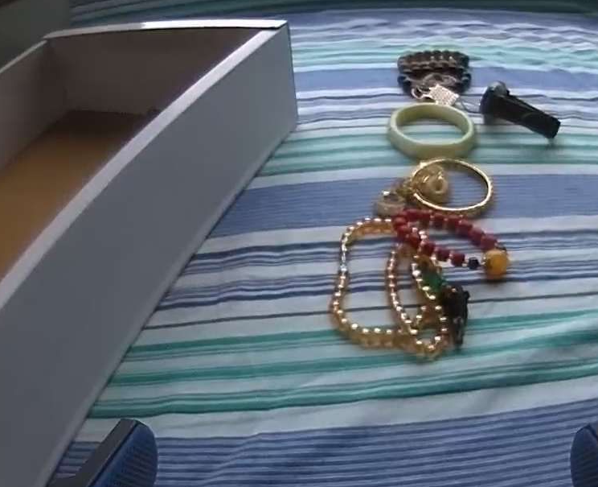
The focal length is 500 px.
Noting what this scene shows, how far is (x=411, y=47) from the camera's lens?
0.536 metres

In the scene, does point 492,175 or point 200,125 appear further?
point 492,175

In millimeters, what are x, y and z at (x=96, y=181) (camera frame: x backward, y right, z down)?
(-242, -106, -33)

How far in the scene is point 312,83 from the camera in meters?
0.489

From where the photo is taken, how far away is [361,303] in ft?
0.939

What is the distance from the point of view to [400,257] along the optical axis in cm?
30.9

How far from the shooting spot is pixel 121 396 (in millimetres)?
258

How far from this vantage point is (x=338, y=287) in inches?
11.54

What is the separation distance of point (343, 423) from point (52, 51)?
49.0cm

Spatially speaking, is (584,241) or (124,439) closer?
(124,439)

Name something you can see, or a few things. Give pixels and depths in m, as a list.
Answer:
- box (60, 266): 0.220 m

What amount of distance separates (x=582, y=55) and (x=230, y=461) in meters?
0.580

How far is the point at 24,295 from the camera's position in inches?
7.90

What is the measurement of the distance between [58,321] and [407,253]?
20.9 cm

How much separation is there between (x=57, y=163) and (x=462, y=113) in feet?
1.257

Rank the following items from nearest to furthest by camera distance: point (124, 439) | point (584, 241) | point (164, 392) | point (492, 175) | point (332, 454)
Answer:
point (124, 439), point (332, 454), point (164, 392), point (584, 241), point (492, 175)

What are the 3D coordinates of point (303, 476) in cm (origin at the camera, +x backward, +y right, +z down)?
(-21.6, 0.0, 10.9)

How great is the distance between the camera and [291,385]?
0.253 meters
